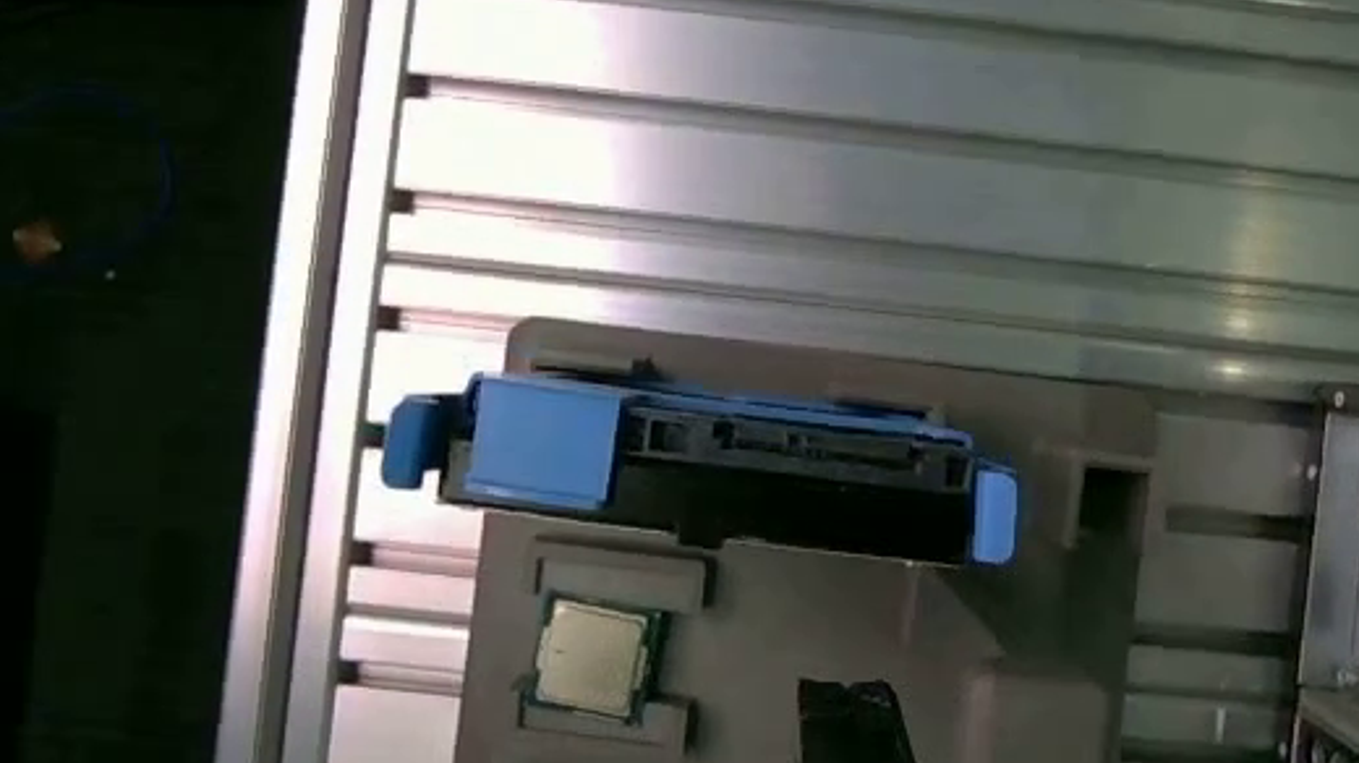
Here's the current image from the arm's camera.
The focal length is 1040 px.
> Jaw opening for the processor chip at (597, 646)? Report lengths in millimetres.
About 36 mm.
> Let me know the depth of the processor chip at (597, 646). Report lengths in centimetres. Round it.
Estimated at 33 cm.
